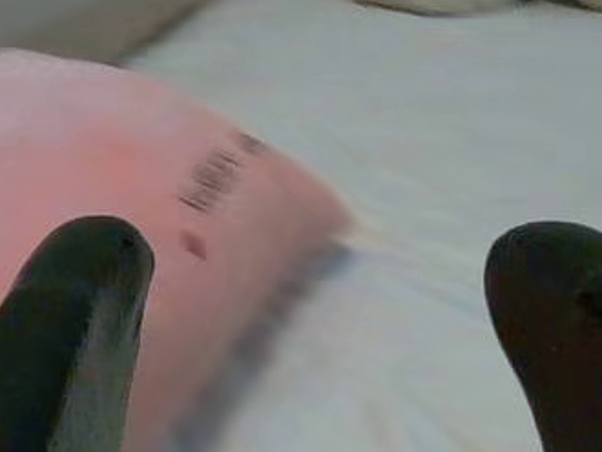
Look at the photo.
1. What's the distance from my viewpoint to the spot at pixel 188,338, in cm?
30.8 centimeters
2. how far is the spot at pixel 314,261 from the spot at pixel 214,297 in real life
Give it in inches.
6.3 inches
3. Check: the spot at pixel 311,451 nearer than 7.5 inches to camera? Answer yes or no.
No
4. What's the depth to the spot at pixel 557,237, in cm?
9.6 centimeters
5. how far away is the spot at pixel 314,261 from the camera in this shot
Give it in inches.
18.9 inches
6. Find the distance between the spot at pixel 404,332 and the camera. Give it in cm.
42.1 centimeters
